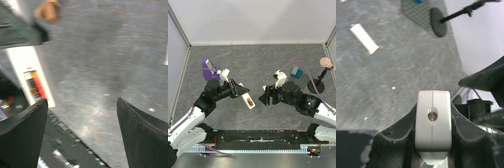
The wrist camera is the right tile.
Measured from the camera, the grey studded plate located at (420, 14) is four hundred ninety-one millimetres away.
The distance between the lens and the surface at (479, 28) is six hundred eighty-five millimetres.
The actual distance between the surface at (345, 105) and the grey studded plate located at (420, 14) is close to three hundred sixty-two millimetres.
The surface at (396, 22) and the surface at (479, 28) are four hundred fifty millimetres apart.
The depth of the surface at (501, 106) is two hundred forty-six millimetres.
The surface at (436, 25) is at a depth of five hundred fifty-five millimetres.
